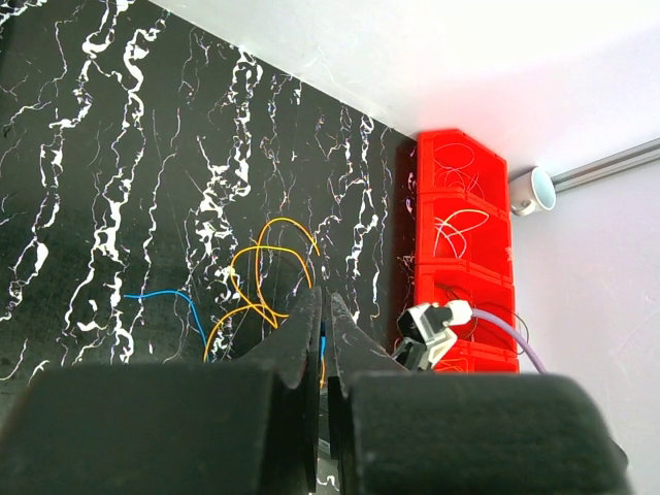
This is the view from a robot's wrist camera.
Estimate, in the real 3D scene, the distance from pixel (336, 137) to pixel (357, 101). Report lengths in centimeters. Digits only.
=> 7.6
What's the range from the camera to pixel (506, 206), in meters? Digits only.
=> 0.716
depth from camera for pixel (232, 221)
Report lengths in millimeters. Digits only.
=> 490
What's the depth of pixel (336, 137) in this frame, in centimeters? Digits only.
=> 62.2
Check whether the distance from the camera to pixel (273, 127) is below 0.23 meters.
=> No.
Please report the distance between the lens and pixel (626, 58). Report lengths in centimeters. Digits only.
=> 52.2
